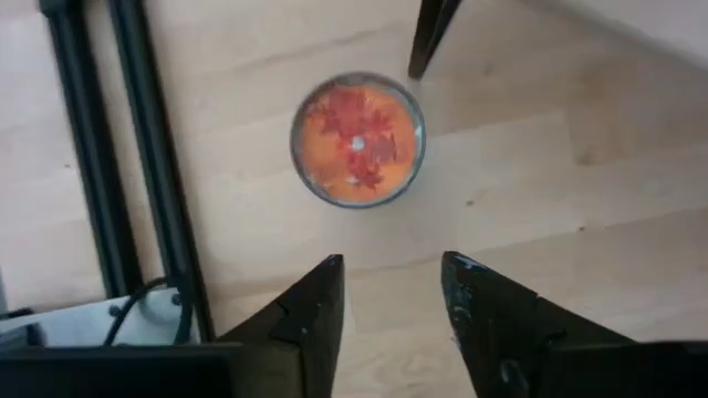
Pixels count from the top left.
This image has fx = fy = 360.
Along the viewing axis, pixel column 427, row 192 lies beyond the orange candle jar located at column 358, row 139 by 62 millimetres.
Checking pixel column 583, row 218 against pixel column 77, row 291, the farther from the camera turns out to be pixel column 77, row 291.
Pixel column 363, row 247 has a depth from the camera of 293 millimetres.
